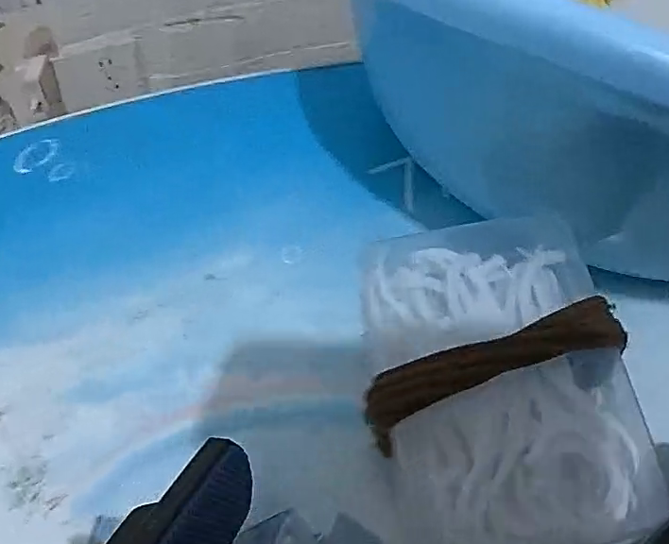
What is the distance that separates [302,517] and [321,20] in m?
0.632

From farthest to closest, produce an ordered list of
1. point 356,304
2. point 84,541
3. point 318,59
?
point 318,59 → point 356,304 → point 84,541

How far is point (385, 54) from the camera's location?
0.473 feet

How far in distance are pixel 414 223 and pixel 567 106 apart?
80 millimetres

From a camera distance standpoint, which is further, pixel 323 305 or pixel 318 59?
pixel 318 59

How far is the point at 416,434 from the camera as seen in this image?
0.359ft

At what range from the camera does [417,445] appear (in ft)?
0.358

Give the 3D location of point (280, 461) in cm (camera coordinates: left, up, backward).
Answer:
(1.4, -4.5, -13.5)

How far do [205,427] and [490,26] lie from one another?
0.371 ft

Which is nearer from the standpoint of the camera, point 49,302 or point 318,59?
point 49,302

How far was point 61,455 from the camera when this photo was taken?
139 mm

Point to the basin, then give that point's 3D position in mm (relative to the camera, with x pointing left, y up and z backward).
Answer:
(617,56), at (-38, 31, -70)

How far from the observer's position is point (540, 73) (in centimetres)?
9.8

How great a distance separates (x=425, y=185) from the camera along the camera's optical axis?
0.187 meters

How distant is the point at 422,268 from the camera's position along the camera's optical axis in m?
0.128

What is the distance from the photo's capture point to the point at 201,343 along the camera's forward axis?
157 millimetres

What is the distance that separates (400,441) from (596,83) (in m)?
0.077

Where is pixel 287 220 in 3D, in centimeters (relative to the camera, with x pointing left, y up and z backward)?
(1.5, 1.6, -18.2)

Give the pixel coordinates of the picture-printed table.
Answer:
[50,311]
